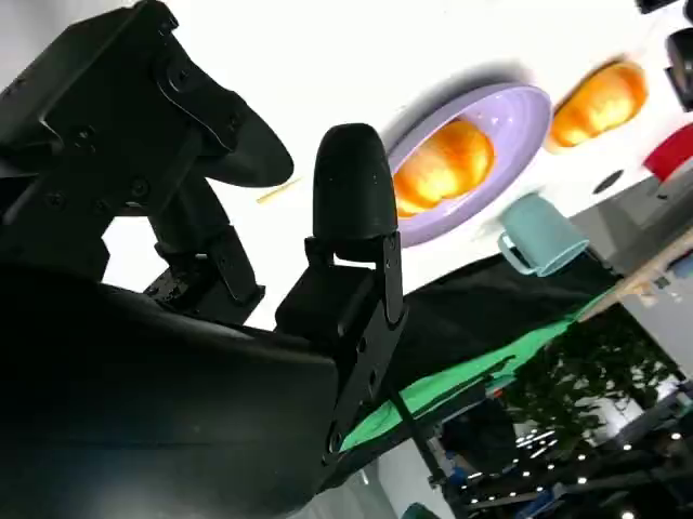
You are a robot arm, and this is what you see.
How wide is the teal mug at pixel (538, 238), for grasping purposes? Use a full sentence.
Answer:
The true width of the teal mug at pixel (538, 238) is 11.2 centimeters.
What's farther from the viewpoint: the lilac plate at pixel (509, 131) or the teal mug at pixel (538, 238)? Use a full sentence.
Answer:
Between the teal mug at pixel (538, 238) and the lilac plate at pixel (509, 131), the one that lies farther from the camera is the teal mug.
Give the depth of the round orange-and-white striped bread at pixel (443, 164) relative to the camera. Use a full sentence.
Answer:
From the lens, the round orange-and-white striped bread at pixel (443, 164) is about 33.1 centimeters away.
